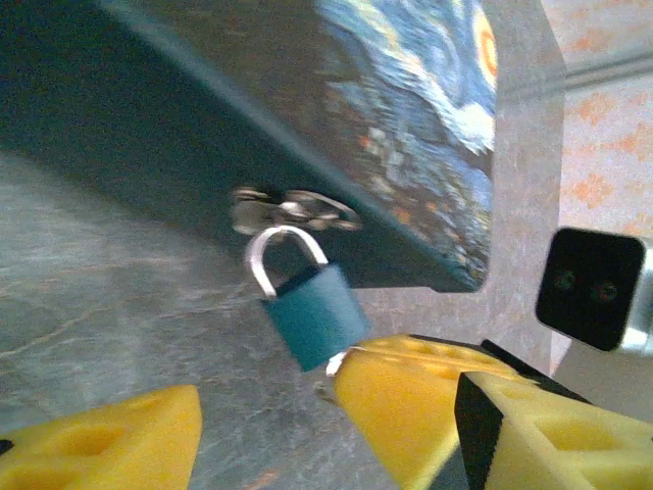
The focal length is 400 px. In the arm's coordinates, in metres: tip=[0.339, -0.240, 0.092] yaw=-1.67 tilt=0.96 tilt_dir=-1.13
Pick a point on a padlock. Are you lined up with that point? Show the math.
Padlock: at (316, 313)
Going straight down, the gripper lands at: (158, 342)
Gap right in the image ~ 0.015 m
Gap up in the image ~ 0.016 m
Image right, in the arm's axes = (cos(yaw), sin(yaw)) = (cos(-1.67), sin(-1.67)) = (-0.099, -0.995)
Image up, in the arm's axes = (-sin(yaw), cos(yaw)) = (0.995, -0.099)
Move = gap right * image right + gap up * image up = 0.015 * (-0.099, -0.995) + 0.016 * (0.995, -0.099) = (0.014, -0.017) m
Goal = tip + move = (0.339, -0.240) + (0.014, -0.017) = (0.353, -0.257) m
Distance to move = sqrt(0.014**2 + (-0.017)**2) = 0.022 m
Lined up (within 0.02 m)? 0.022 >= 0.02, so no
